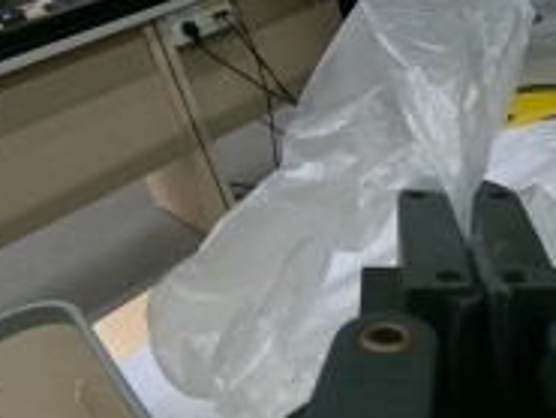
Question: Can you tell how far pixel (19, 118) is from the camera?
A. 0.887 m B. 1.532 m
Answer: B.

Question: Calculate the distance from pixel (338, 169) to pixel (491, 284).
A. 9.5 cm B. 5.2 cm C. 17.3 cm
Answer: A.

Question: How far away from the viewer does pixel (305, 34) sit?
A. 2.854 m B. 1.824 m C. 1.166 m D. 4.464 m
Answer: B.

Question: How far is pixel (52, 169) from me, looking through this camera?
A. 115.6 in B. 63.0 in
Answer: B.

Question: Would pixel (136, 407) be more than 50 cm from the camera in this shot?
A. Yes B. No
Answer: B.

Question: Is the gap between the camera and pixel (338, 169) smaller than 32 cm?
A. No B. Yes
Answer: B.

